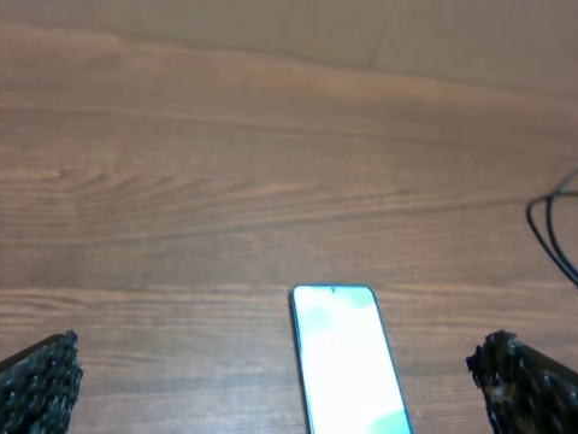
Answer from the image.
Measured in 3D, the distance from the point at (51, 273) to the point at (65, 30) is 14.0 inches.
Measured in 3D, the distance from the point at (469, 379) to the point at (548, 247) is 8.5 inches.
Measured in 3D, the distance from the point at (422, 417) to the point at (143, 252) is 10.1 inches.
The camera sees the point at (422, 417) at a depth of 11.8 inches.
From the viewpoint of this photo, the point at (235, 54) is 21.3 inches away.
